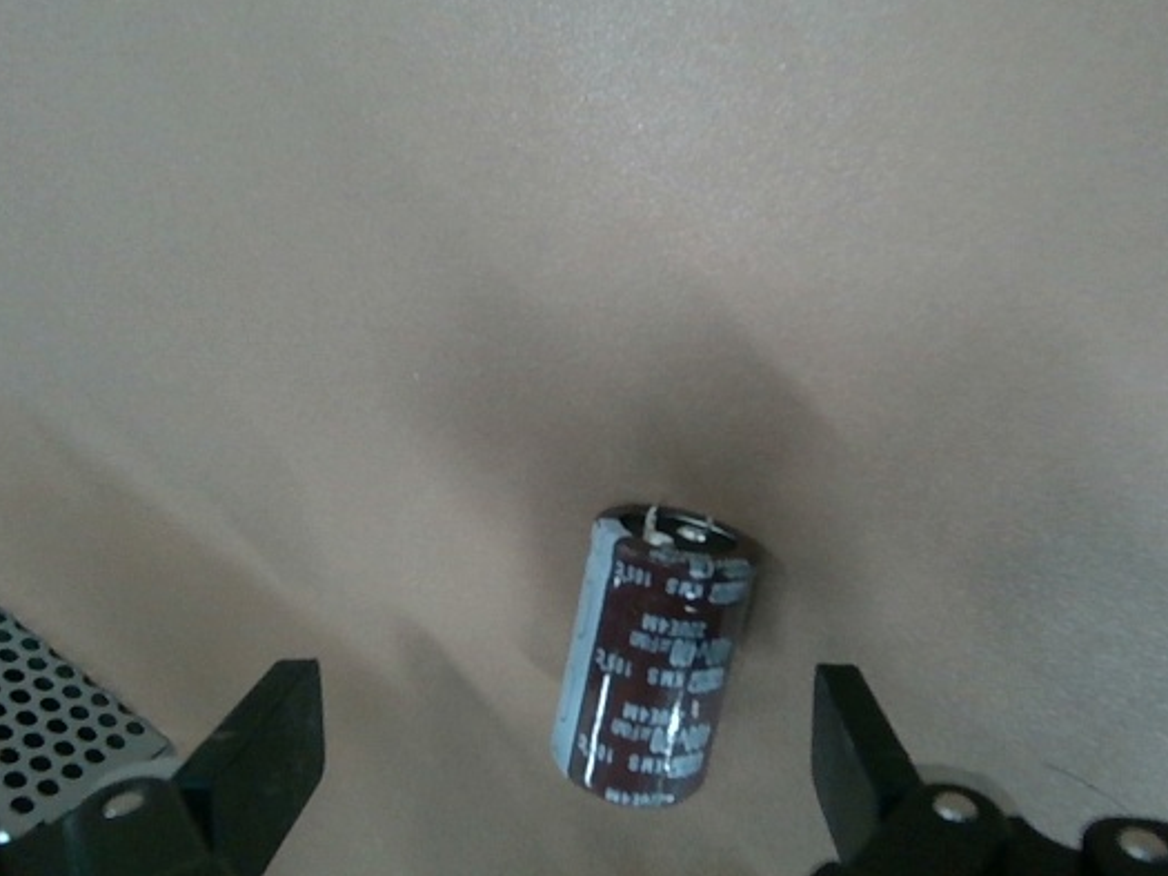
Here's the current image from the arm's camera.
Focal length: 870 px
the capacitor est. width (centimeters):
3
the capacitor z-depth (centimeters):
15
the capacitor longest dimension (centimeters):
5
